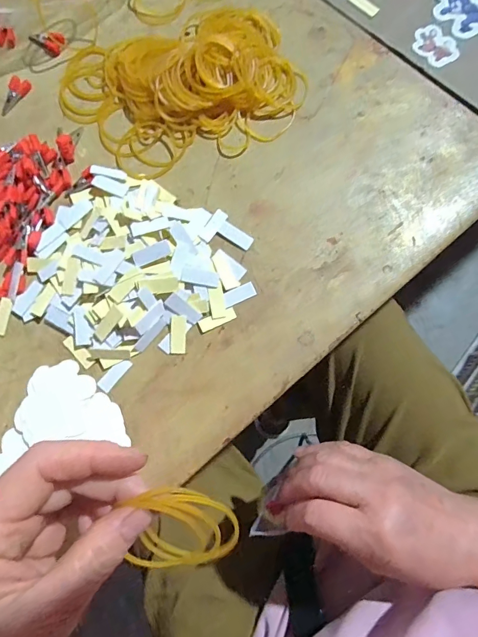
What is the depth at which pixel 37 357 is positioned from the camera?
0.991ft

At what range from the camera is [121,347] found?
296 mm

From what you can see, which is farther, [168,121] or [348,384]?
[348,384]

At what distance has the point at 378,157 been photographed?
1.072 feet

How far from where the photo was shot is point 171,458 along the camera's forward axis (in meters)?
0.28

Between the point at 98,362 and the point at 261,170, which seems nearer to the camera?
the point at 98,362

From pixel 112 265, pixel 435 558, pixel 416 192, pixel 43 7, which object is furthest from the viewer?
pixel 43 7

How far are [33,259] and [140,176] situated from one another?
105mm

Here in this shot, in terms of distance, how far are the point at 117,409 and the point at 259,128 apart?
248 millimetres

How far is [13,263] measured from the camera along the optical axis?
307mm

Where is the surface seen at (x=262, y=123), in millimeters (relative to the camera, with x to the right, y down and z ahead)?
(20, -160, 333)

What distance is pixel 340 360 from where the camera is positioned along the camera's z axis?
41.6cm

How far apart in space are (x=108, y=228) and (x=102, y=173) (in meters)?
0.05

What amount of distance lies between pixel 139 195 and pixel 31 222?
0.09 meters

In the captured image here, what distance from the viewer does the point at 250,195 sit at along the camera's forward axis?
32.4 centimetres

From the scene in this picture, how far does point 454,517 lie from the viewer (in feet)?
0.88

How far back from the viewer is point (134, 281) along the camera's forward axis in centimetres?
28.9

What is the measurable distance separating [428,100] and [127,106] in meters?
0.25

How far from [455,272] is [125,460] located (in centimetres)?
106.7

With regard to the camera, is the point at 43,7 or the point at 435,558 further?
the point at 43,7

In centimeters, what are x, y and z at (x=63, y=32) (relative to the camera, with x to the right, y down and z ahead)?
(-15.5, -25.3, 35.8)

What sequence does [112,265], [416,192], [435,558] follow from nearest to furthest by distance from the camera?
[435,558], [112,265], [416,192]

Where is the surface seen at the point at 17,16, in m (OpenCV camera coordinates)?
(-0.194, -0.265, 0.355)
